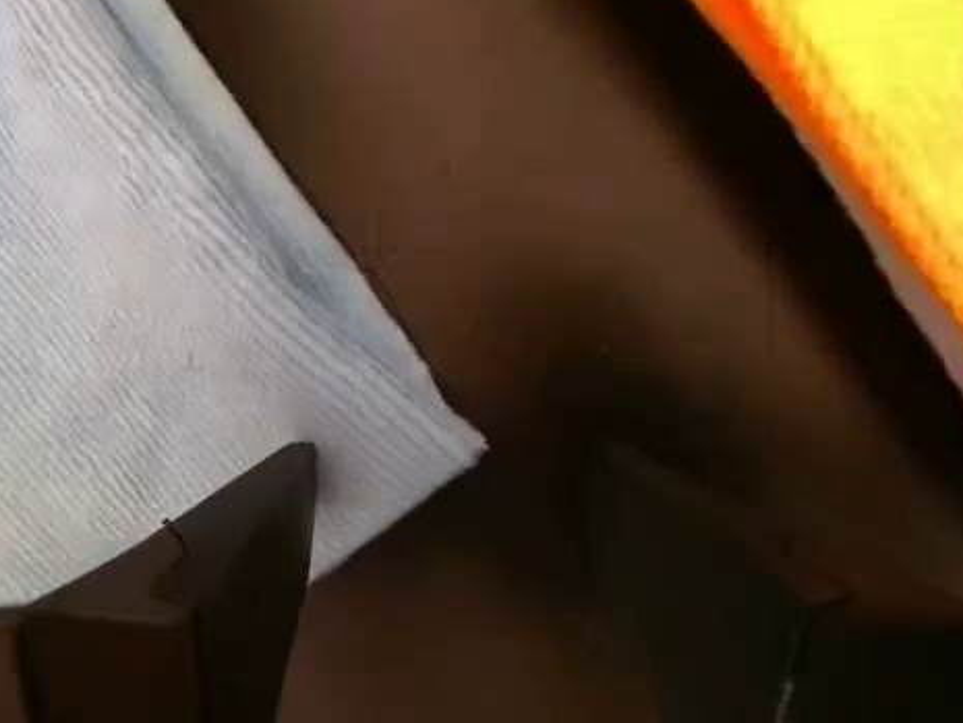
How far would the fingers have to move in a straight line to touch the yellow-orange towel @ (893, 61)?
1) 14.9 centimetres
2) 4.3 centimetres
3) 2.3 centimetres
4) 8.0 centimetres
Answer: 4)
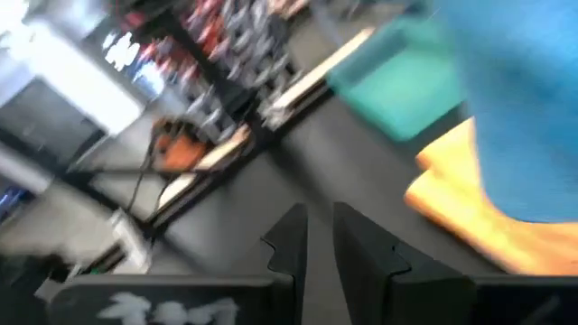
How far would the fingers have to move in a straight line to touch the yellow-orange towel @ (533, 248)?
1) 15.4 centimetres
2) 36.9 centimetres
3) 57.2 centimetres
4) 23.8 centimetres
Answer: 4)
